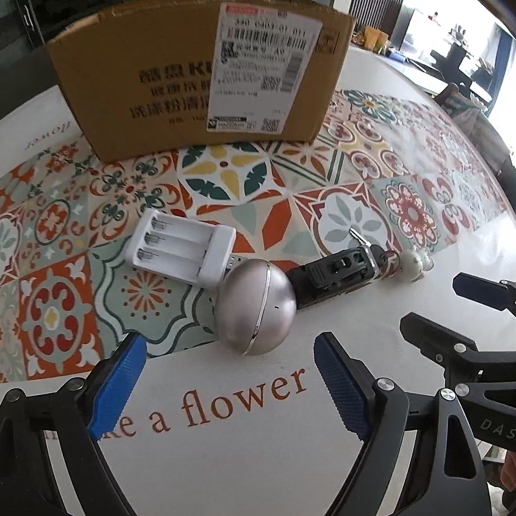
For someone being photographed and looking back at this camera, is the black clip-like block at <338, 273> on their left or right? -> left
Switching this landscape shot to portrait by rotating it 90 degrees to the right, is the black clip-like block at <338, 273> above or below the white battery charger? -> below
